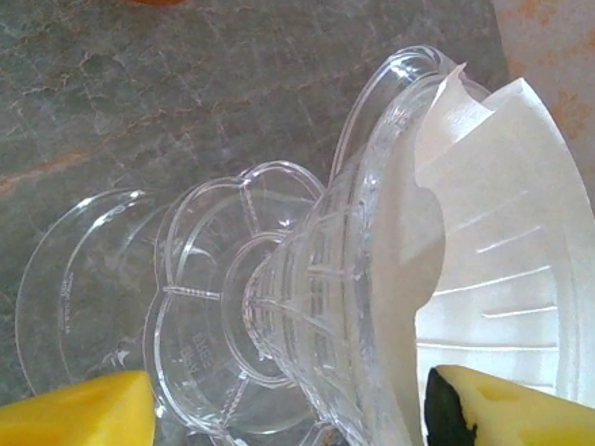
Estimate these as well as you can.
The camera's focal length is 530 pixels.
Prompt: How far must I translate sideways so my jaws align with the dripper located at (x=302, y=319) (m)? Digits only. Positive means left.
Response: -0.003

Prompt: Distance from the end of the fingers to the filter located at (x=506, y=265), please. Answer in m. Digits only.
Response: 0.094

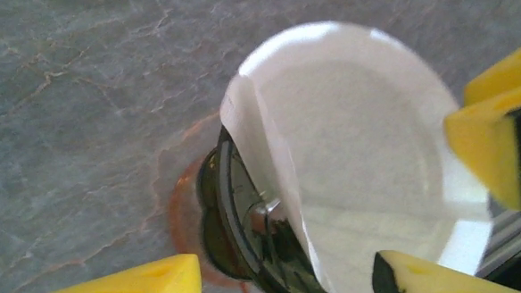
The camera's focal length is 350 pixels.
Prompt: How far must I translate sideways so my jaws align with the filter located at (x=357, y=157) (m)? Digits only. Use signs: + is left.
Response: -0.034

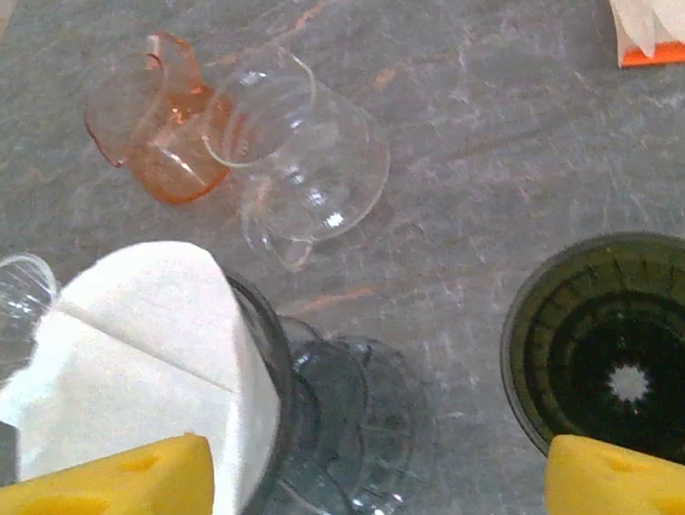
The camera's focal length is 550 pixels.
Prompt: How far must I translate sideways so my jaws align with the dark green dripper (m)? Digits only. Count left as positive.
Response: -0.137

